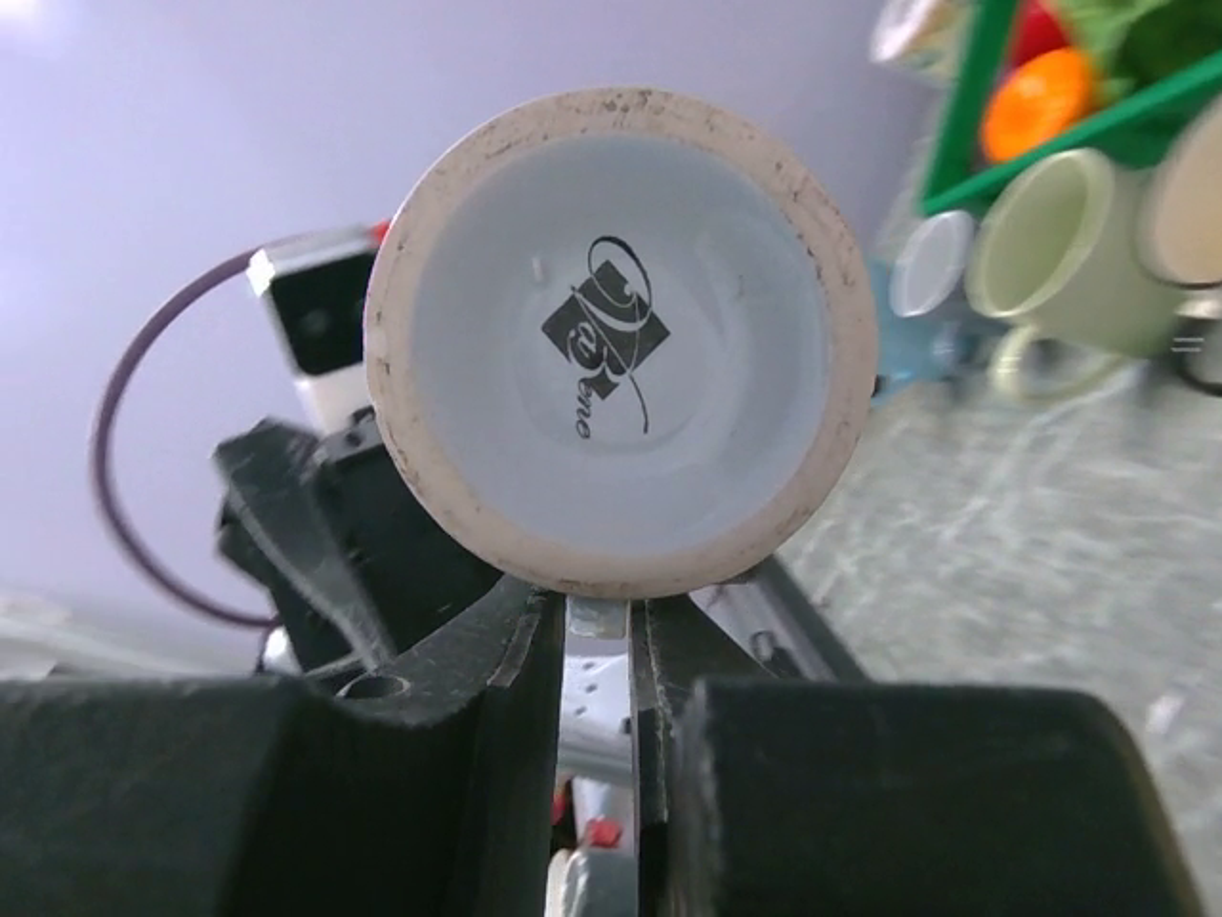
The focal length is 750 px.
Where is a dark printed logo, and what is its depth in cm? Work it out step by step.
Pixel: (604, 329)
Endpoints: (565, 355), (661, 323)
Span in pixels = √((661 − 565)² + (355 − 323)²) = 101 px
True span ≈ 1.3 cm
Depth = focal length × true span ÷ span in pixels = 750 × 1.3 ÷ 101 = 9.7 cm
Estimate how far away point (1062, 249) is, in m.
0.424
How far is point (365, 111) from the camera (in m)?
0.717
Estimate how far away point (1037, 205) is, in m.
0.410
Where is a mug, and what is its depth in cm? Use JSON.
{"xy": [1062, 287], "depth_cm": 35.7}
